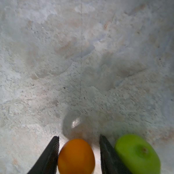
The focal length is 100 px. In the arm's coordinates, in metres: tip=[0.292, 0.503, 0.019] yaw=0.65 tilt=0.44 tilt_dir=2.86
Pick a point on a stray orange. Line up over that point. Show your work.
Stray orange: pixel (75, 156)
Going straight down, the gripper lands at: (77, 141)
Error right in the picture ≈ 0.003 m
Error up in the picture ≈ -0.003 m
Picture right, in the arm's axes = (cos(yaw), sin(yaw)) = (cos(0.65), sin(0.65)) = (0.796, 0.605)
Picture up, in the arm's axes = (-sin(yaw), cos(yaw)) = (-0.605, 0.796)
Move = error right × picture right + error up × picture up = 0.003 × (0.796, 0.605) + (-0.003) × (-0.605, 0.796) = (0.004, -0.001) m
Goal = tip + move = (0.292, 0.503) + (0.004, -0.001) = (0.296, 0.502) m
Length of the move = √(0.004² + (-0.001)²) = 0.004 m
Lined up already (within 0.02 m)? 0.004 < 0.02, so yes
